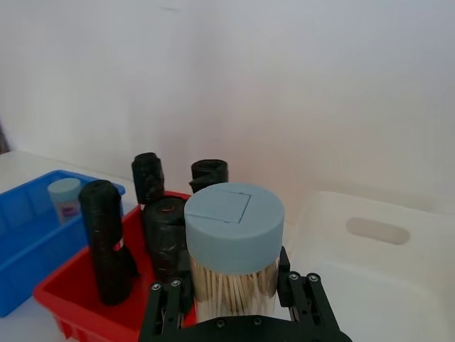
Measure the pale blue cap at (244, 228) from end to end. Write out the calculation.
True span ≈ 4.3 cm
Edges: (186, 228), (282, 228)
Apparent span = 282 − 186 = 96 px
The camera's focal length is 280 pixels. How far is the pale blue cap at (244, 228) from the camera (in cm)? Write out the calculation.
Depth = focal length × true span ÷ apparent span = 280 × 4.3 ÷ 96 = 12.5 cm
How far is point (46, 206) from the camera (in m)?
0.528
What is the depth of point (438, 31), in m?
0.328
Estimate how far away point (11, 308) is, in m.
0.346
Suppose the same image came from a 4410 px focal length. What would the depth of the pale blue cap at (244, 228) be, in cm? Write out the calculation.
Depth = focal length × true span ÷ apparent span = 4410 × 4.3 ÷ 96 = 197.5 cm
